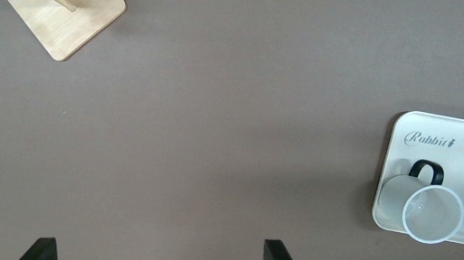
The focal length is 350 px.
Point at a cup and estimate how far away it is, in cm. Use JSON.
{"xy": [425, 210], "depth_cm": 61.2}
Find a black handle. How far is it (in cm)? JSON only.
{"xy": [437, 170], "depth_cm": 56.1}
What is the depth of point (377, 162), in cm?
62.9
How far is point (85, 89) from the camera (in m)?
0.630
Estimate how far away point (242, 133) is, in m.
0.630
